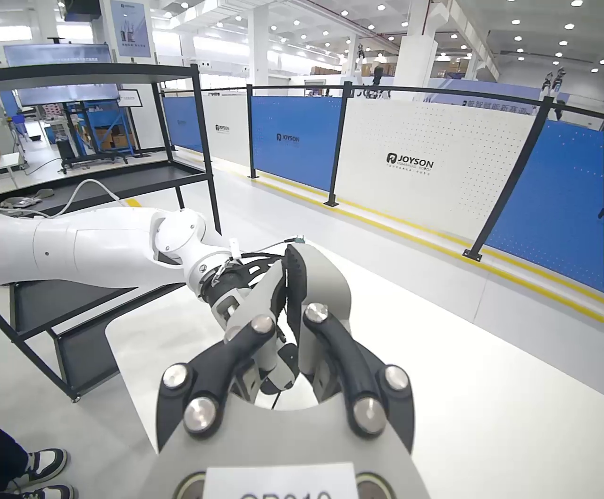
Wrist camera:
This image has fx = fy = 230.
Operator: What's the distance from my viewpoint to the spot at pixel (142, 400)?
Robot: 33 centimeters.
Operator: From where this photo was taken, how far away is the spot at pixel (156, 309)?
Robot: The depth is 48 centimeters.
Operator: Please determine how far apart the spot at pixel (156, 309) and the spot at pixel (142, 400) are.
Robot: It comes to 19 centimeters.
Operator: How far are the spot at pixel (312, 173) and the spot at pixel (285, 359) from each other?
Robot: roughly 208 centimeters
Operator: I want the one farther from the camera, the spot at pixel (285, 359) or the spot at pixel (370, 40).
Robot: It would be the spot at pixel (370, 40).
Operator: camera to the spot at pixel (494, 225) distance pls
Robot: Its depth is about 149 centimeters.
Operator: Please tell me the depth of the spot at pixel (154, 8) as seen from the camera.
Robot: About 320 centimeters from the camera.
